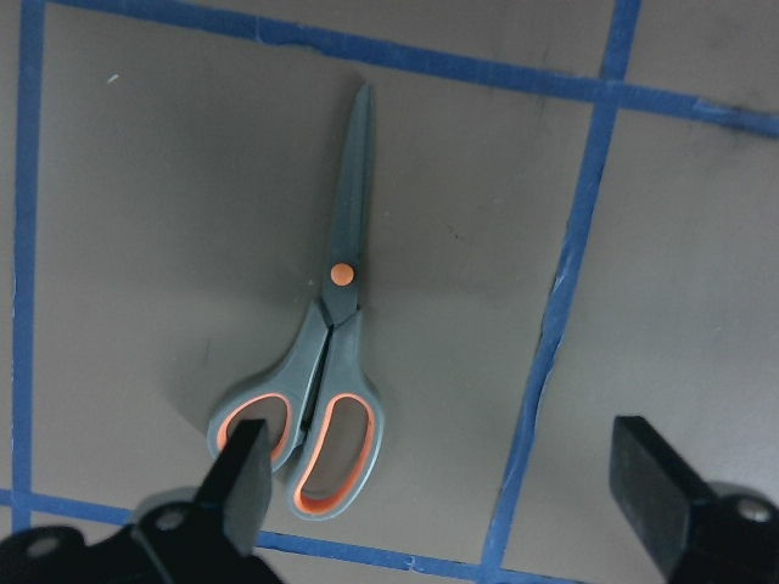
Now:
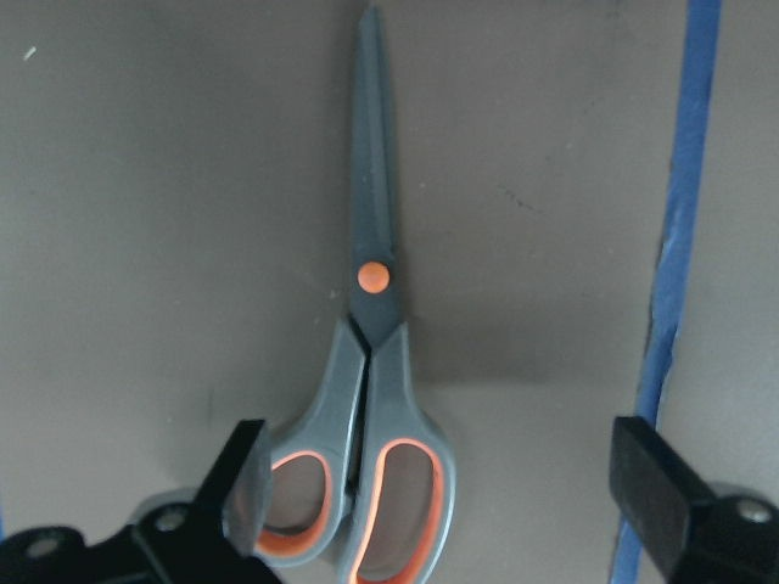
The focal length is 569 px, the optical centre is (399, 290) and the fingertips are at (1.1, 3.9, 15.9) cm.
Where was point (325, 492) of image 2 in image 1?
[285, 426]
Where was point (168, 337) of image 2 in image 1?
[182, 296]
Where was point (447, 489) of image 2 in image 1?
[376, 435]
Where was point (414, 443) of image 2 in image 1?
[356, 398]
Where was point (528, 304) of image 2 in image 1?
[454, 308]
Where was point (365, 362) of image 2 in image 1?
[327, 334]
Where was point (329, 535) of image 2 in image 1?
[283, 459]
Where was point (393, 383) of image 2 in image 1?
[346, 353]
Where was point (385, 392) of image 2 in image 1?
[339, 358]
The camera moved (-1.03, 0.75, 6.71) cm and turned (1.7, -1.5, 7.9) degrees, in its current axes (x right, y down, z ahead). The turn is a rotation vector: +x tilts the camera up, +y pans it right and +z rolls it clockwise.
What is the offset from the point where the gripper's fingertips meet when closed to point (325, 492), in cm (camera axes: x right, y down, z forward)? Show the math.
In image 1: (285, 426)
Lens distortion: small
Corrected for the turn = (285, 426) rotated by (-1.7, 1.5, -7.9) degrees = (320, 457)
Parallax in y = 457 - 492 = -35 px
Pixels from centre = 457 - 290 = 167 px
Depth = (focal length × move down - pixels from centre × move ahead) / parallax = (569 × 0.75 - 167 × 6.71) / (-35) = (426.75 - 1120.57) / (-35) = -693.82 / (-35) = 19.8 cm
Right of the camera = (x - centre x) × depth / focal length = (325 - 399) × 19.8 / 569 = -2.6 cm
Down from the camera = (y - centre y) × depth / focal length = (492 - 290) × 19.8 / 569 = 7.0 cm
From the fingertips = (right, down, depth) - fingertips = (-2.6, 7.0, 19.8) - (1.1, 3.9, 15.9) = (-3.7, 3.1, 3.9) cm
Between the fingers? no
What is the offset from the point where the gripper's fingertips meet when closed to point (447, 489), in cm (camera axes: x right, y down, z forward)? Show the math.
In image 1: (376, 435)
Lens distortion: small
Corrected for the turn = (376, 435) rotated by (-1.7, 1.5, -7.9) degrees = (412, 454)
Parallax in x = 412 - 447 = -35 px
Pixels from centre = 412 - 399 = 13 px
Depth = (focal length × move right - pixels from centre × move ahead) / parallax = (569 × (-1.03) - 13 × 6.71) / (-35) = (-586.07 - 87.23) / (-35) = -673.3 / (-35) = 19.2 cm
Right of the camera = (x - centre x) × depth / focal length = (447 - 399) × 19.2 / 569 = 1.6 cm
Down from the camera = (y - centre y) × depth / focal length = (489 - 290) × 19.2 / 569 = 6.7 cm
From the fingertips = (right, down, depth) - fingertips = (1.6, 6.7, 19.2) - (1.1, 3.9, 15.9) = (0.5, 2.8, 3.3) cm
Between the fingers? no
